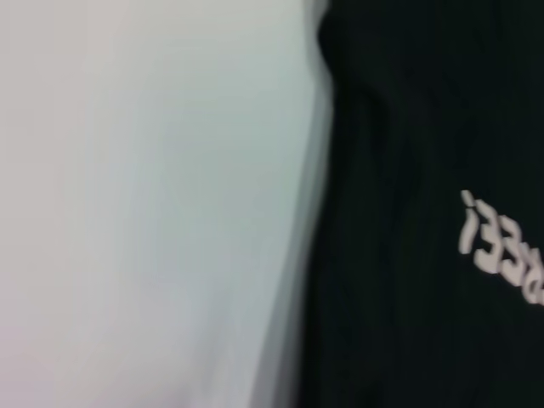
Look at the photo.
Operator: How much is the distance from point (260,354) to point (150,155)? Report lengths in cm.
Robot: approx 9.4 cm
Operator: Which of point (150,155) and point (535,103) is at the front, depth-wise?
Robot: Point (150,155) is nearer the lens.
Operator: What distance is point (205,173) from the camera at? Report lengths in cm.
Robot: Roughly 21.5 cm.
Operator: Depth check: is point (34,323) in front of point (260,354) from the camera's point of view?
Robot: yep
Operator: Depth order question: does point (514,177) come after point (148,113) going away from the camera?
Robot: yep
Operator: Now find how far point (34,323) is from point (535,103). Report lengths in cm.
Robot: I'd say 52.5 cm.
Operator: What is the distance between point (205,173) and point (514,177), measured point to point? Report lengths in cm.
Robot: Just about 33.6 cm.
